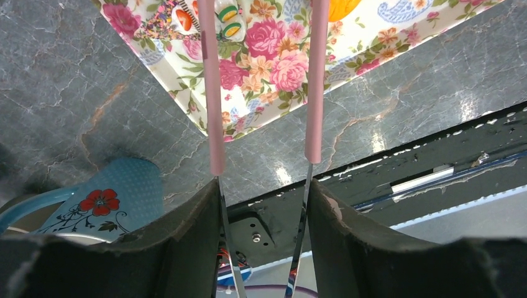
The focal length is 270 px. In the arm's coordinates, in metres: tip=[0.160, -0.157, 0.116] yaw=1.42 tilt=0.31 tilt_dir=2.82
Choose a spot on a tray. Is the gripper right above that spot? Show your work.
Tray: pixel (398, 25)
Going straight down, the gripper lands at: (258, 106)
Offset right in the picture ≈ 0.109 m
Offset up in the picture ≈ 0.065 m
Picture right, in the arm's axes = (cos(yaw), sin(yaw)) = (cos(1.42), sin(1.42)) = (0.150, 0.989)
Picture up, in the arm's axes = (-sin(yaw), cos(yaw)) = (-0.989, 0.150)
Move = offset right × picture right + offset up × picture up = 0.109 × (0.150, 0.989) + 0.065 × (-0.989, 0.150) = (-0.048, 0.118) m
New position = tip + move = (0.160, -0.157) + (-0.048, 0.118) = (0.112, -0.039) m
Length of the move = √((-0.048)² + 0.118²) = 0.127 m
Lined up (within 0.02 m)? 0.127 ≥ 0.02, so no
